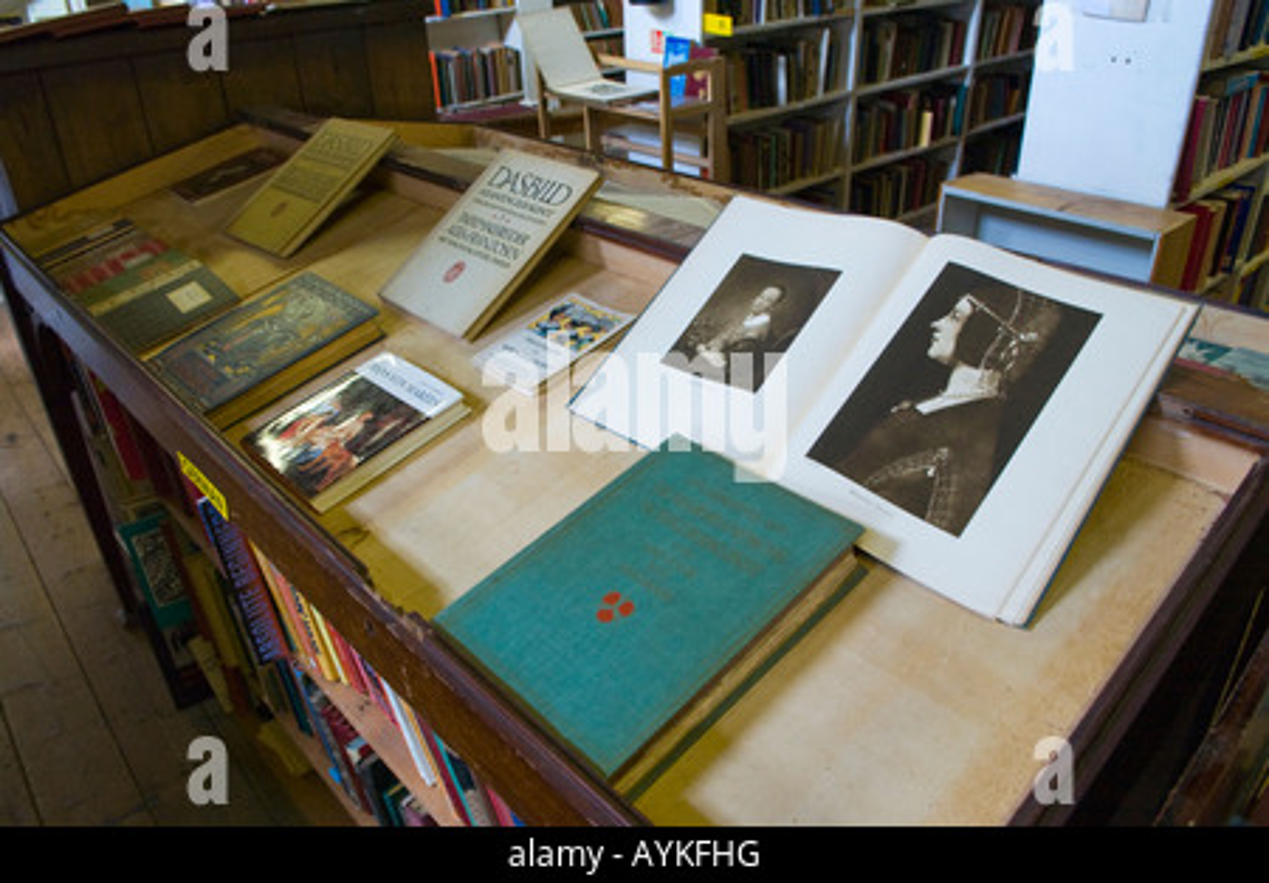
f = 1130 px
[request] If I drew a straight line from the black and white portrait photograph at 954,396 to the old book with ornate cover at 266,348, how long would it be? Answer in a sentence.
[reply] The distance is about 761 millimetres.
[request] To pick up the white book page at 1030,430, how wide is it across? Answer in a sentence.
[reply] I'd put it at 281 millimetres.
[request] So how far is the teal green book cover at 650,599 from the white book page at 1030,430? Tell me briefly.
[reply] Approximately 312 millimetres.
